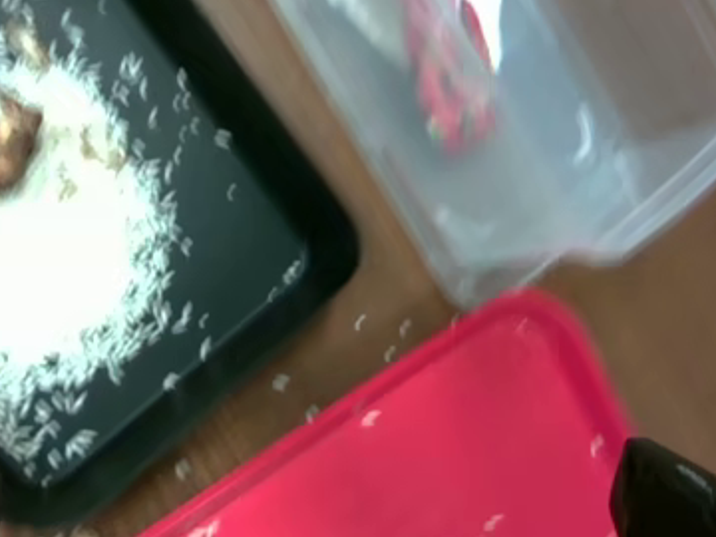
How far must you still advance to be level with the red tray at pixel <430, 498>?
168 millimetres
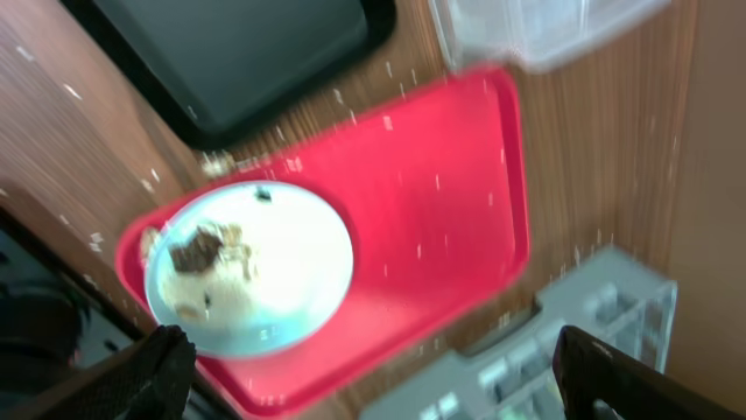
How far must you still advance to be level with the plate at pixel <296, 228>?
246 millimetres
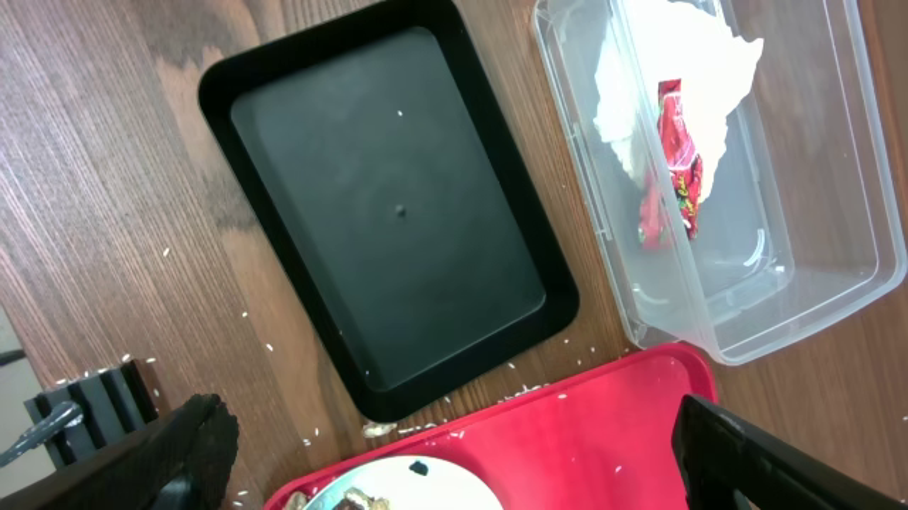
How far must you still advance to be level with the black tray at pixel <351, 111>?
287 millimetres
